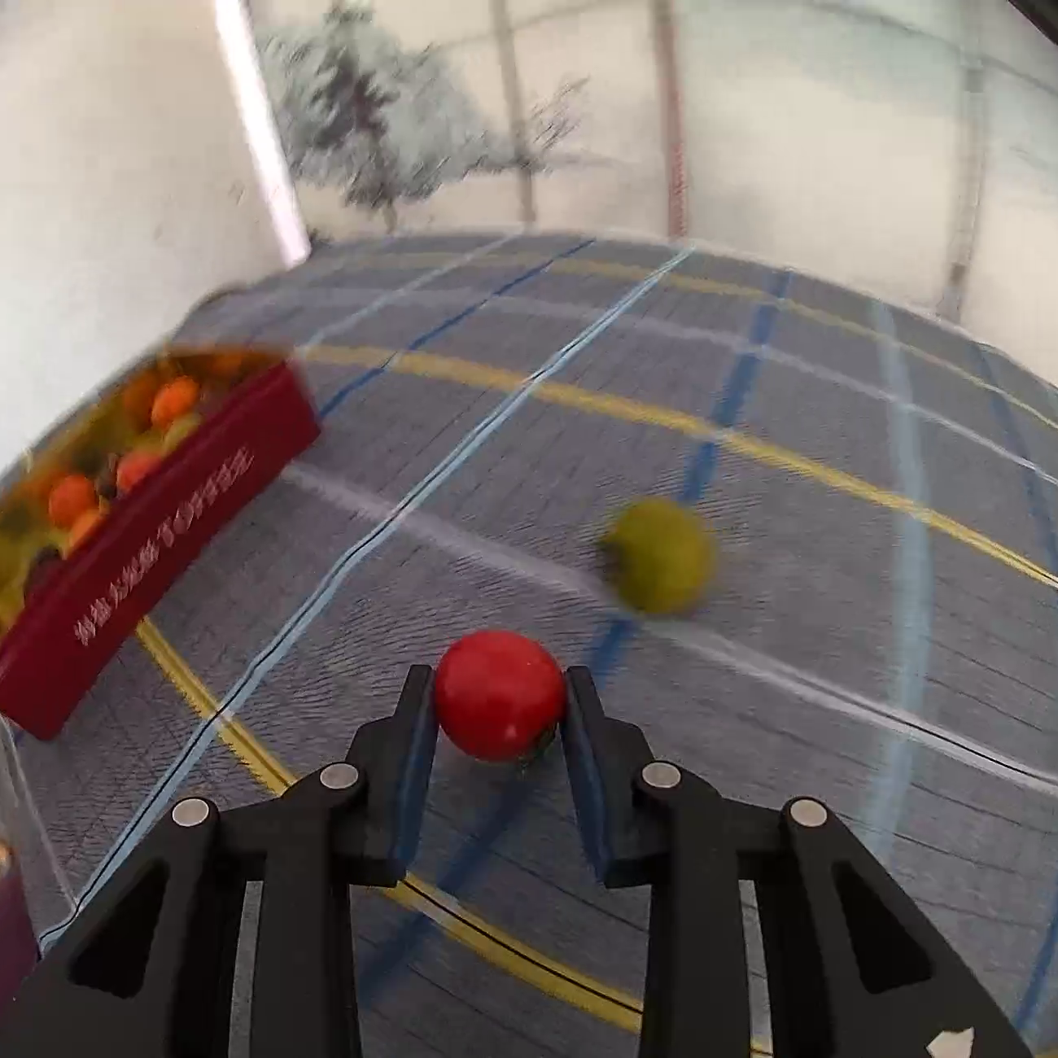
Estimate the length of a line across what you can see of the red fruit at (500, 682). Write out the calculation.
Real size: about 3.1 cm
Edges: (500, 630), (500, 762)
Size in the image = 762 - 630 = 132 px
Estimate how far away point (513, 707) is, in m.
0.103
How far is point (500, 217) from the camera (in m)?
1.082
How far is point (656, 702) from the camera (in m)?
0.139
